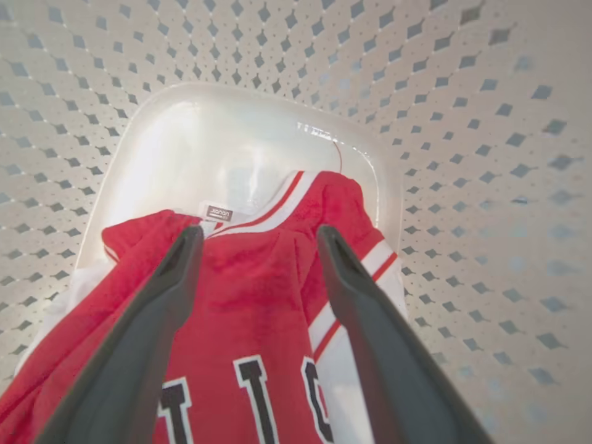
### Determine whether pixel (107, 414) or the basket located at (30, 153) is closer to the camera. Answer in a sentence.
Of pixel (107, 414) and the basket located at (30, 153), the one in front from the camera's view is pixel (107, 414).

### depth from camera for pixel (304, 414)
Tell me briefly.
In camera coordinates, pixel (304, 414) has a depth of 13.3 cm.

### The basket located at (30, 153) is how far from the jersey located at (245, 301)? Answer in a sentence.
Measured in 3D, the distance from the jersey located at (245, 301) to the basket located at (30, 153) is 11.4 cm.

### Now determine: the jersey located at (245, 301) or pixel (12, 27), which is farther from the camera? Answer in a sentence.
Out of the jersey located at (245, 301) and pixel (12, 27), the one further from the camera is the jersey located at (245, 301).

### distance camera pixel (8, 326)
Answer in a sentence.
In this image, the depth of pixel (8, 326) is roughly 12.1 cm.

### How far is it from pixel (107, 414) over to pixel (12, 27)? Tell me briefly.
Between pixel (107, 414) and pixel (12, 27), the distance is 12.4 cm.

